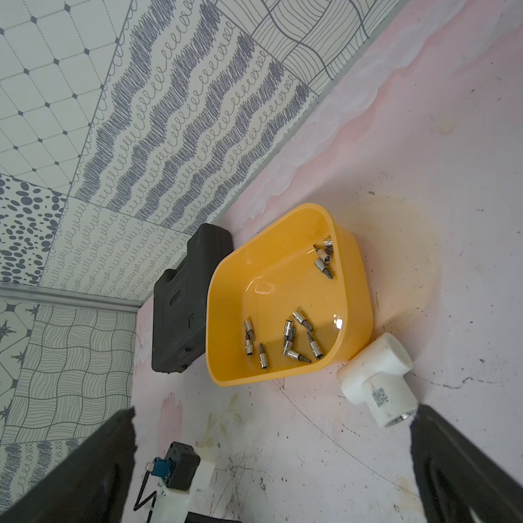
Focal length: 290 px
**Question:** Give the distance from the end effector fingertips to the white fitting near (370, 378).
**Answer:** Approximately 0.183 m.

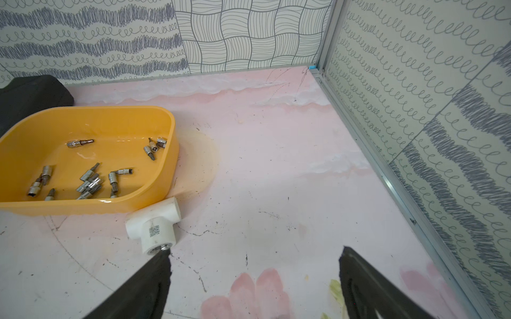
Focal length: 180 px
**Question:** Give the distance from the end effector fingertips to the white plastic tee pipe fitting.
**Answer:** Approximately 0.185 m.

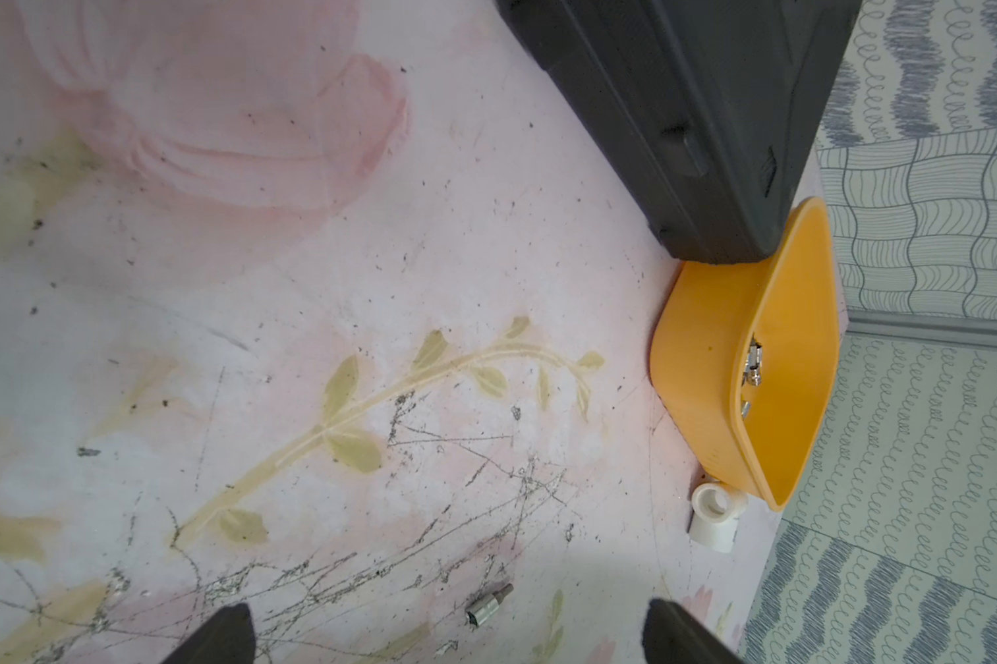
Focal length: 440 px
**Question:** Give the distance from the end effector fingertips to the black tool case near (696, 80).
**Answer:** Approximately 0.212 m.

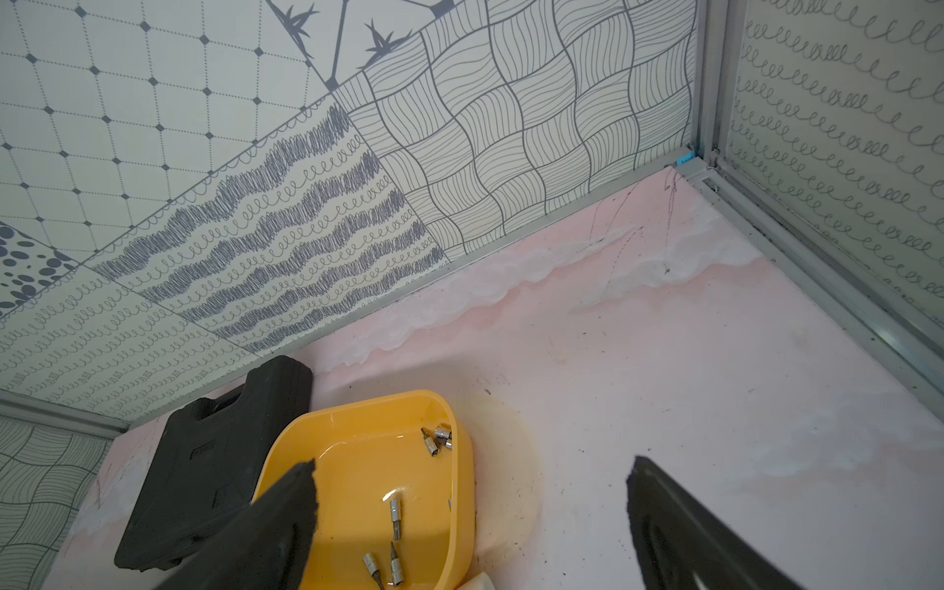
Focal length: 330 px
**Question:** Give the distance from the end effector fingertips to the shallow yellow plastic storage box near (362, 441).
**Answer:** Approximately 0.357 m.

